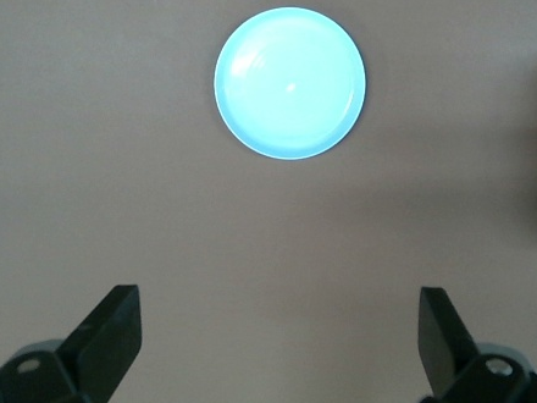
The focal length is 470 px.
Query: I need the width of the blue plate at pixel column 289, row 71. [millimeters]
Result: About 186 mm.
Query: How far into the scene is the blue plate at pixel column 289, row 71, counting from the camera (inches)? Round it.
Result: About 23 in.
